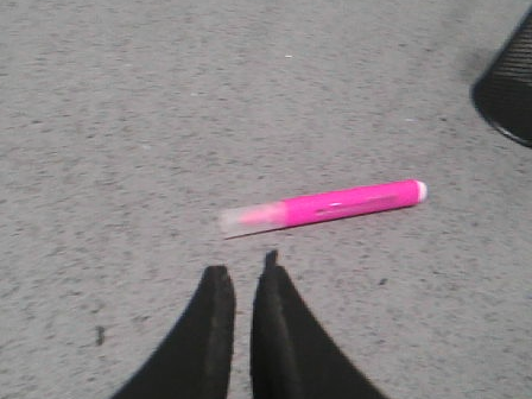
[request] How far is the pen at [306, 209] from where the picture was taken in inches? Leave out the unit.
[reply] 12.7
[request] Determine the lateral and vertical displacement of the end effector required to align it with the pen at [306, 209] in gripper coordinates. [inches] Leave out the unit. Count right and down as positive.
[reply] 1.4, 3.0
